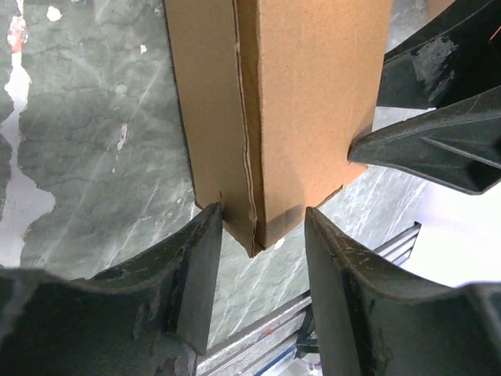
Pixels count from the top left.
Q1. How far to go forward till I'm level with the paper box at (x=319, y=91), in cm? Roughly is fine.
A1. about 3 centimetres

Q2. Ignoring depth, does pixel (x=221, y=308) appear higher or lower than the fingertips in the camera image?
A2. lower

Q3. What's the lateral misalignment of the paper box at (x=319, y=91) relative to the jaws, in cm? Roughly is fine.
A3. 2 centimetres right

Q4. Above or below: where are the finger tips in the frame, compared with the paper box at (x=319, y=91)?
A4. below

